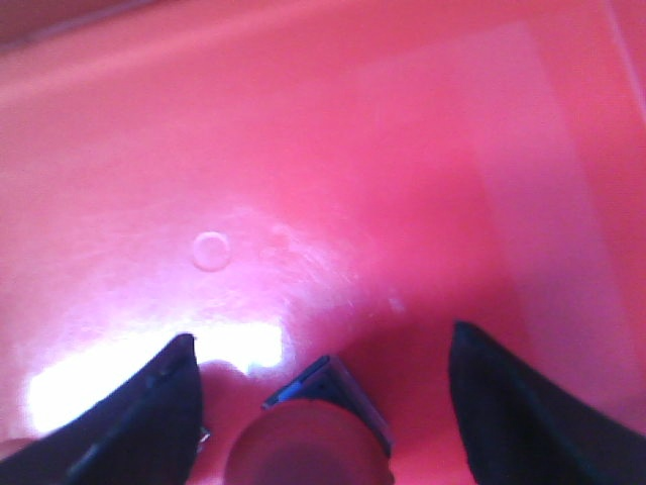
Input: So how much further back is the spot at pixel [457, 50] than the spot at pixel [105, 440], then?
A) 0.122 meters
B) 0.332 meters
C) 0.547 meters
D) 0.201 meters
Output: A
Input: Out of the spot at pixel [188, 369] and the spot at pixel [45, 457], which is closer in?
A) the spot at pixel [188, 369]
B) the spot at pixel [45, 457]
Output: B
Input: What distance separates the spot at pixel [491, 212] from the camera?
A) 0.187 meters
B) 0.089 meters
C) 0.129 meters
D) 0.271 meters
Output: A
Input: Not the pixel distance, the real one: how far is the spot at pixel [638, 211] from the spot at pixel [425, 396]?
A) 0.525 meters
B) 0.103 meters
C) 0.305 meters
D) 0.177 meters
Output: B
Input: In this picture, how far from the camera is the spot at pixel [425, 396]?
A) 0.265 meters
B) 0.182 meters
C) 0.085 meters
D) 0.124 meters
Output: B
Input: What's the distance from my viewpoint to the spot at pixel [638, 211]?
A) 0.183 meters
B) 0.085 meters
Output: A
